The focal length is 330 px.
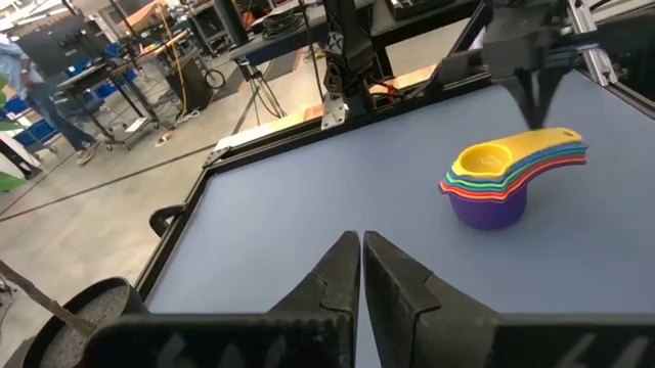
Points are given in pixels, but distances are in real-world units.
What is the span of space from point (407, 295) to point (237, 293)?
419 mm

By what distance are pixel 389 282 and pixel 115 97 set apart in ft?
19.586

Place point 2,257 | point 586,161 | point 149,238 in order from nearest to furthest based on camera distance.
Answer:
1. point 586,161
2. point 149,238
3. point 2,257

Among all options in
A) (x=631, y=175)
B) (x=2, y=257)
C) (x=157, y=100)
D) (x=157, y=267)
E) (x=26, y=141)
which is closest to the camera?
(x=631, y=175)

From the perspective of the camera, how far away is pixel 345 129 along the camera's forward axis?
2.186 feet

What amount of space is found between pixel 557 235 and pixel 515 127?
20.8cm

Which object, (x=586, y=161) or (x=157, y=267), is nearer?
(x=586, y=161)

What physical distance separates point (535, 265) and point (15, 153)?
724.8 centimetres

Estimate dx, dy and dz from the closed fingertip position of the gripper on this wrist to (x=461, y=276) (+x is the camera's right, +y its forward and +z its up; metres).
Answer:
(0.124, 0.229, -0.073)

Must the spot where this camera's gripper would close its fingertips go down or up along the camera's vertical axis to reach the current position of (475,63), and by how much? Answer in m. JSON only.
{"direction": "up", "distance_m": 0.157}

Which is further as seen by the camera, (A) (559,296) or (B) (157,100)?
(B) (157,100)

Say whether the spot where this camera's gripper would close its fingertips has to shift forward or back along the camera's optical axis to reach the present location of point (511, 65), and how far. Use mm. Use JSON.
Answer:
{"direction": "forward", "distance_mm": 192}

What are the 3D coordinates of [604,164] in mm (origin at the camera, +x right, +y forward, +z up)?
(314, 375, 26)

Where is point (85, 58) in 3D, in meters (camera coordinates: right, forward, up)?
(-2.819, 3.771, 1.478)

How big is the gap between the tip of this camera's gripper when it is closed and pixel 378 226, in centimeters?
33.3

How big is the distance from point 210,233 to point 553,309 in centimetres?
49.6

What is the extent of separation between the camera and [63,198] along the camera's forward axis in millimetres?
3911

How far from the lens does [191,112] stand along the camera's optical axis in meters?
4.561

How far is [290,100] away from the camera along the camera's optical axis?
10.780 feet

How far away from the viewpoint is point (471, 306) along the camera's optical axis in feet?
0.199

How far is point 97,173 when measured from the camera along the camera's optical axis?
13.653 feet

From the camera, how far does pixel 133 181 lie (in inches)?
136.50

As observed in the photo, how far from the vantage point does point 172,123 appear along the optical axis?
4537 millimetres

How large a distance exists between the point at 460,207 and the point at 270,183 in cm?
36.5

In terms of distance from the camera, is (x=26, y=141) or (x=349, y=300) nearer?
(x=349, y=300)

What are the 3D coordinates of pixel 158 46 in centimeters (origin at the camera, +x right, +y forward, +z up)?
(-232.9, 444.2, 190.3)

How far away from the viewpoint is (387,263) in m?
0.079
